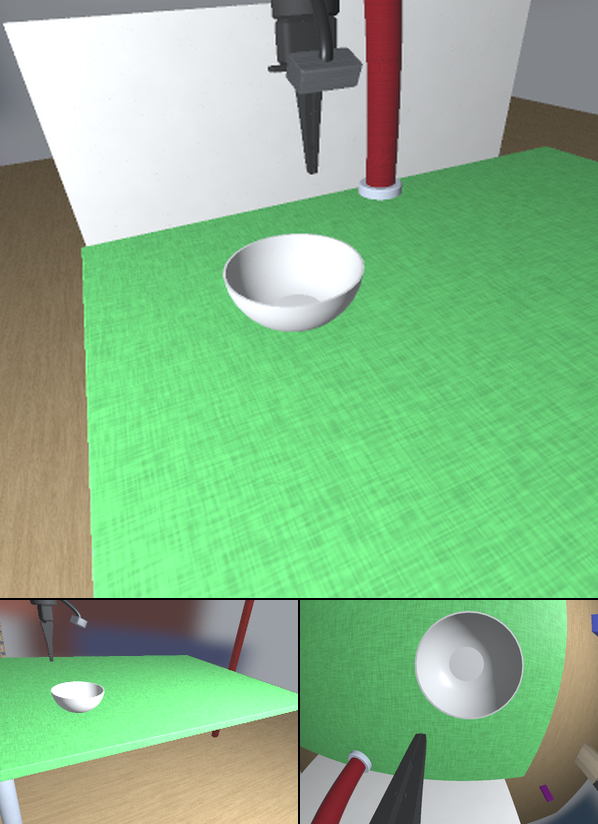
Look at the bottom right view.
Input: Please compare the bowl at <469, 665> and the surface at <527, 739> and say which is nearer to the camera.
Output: From the camera's viewpoint, the closer of the bowl at <469, 665> and the surface at <527, 739> is the bowl at <469, 665>.
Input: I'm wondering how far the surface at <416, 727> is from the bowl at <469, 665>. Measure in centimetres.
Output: The distance of the bowl at <469, 665> from the surface at <416, 727> is about 18.7 centimetres.
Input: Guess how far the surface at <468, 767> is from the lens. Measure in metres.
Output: The distance between the lens and the surface at <468, 767> is 0.378 metres.
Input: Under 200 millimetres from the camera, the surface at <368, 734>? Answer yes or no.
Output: no
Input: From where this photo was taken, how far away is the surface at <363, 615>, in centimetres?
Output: Relative to the camera, the surface at <363, 615> sits at a depth of 20.7 centimetres.
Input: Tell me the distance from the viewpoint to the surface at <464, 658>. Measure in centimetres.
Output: Relative to the camera, the surface at <464, 658> sits at a depth of 25.4 centimetres.
